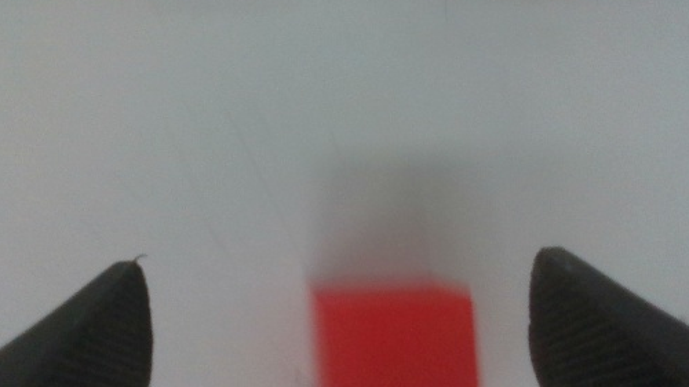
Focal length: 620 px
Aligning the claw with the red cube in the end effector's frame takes 1.9 cm to the right and 6.4 cm down.
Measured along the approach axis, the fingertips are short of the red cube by 6.8 cm.
